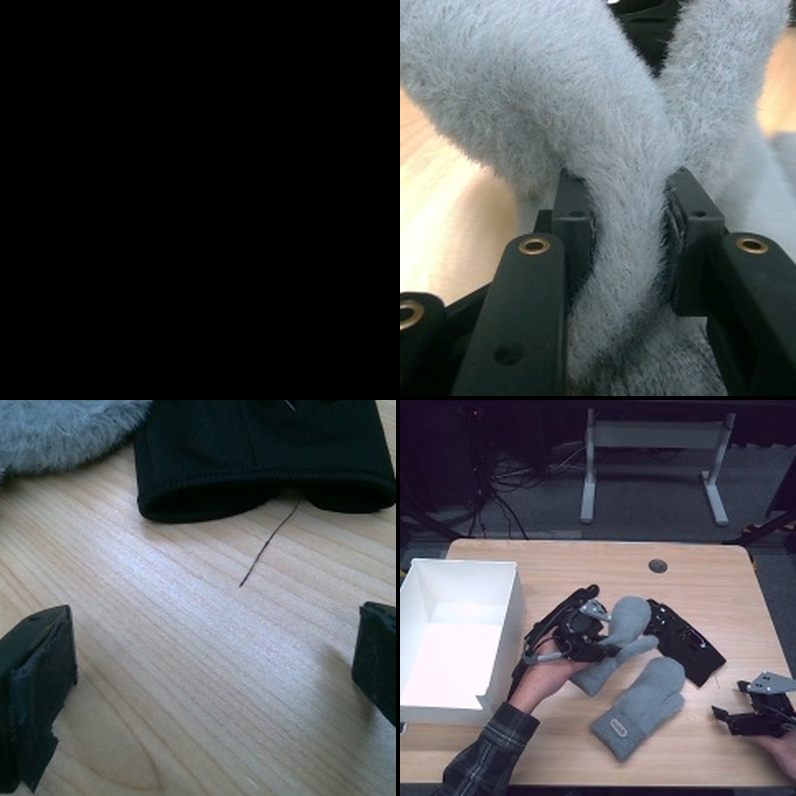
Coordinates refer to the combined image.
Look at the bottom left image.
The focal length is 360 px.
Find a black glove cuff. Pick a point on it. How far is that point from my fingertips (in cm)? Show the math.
Where the fingertips would meet: at (210, 618), depth ~ 11.2 cm
Black glove cuff: at (266, 478), depth ~ 11.6 cm
Ahead = object depth - fingertip depth = 11.6 - 11.2 = 0.4 cm
Right of the fingertips ~ 1.8 cm
Down from the fingertips ~ -4.5 cm
Total distance = sqrt(ahead**2 + right**2 + down**2) = sqrt(0.4**2 + 1.8**2 + (-4.5)**2) = 4.9 cm
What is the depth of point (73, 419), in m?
0.130
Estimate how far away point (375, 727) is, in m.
0.097
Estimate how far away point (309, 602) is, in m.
0.115
